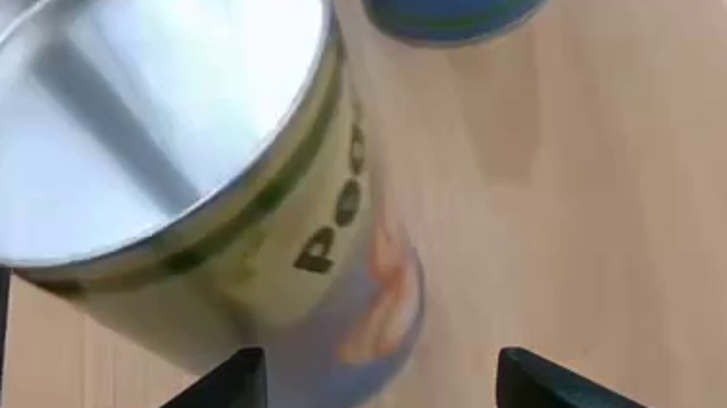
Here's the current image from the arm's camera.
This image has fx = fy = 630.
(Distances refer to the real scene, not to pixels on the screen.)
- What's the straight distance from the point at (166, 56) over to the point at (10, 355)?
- 33.8 cm
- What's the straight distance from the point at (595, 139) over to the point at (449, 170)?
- 4.1 cm
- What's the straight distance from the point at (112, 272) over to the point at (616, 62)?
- 16.3 cm
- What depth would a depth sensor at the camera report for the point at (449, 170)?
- 18.4 cm
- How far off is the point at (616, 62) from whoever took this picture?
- 19.1 cm
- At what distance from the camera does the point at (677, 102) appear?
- 18.0 cm
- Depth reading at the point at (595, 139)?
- 18.0 cm
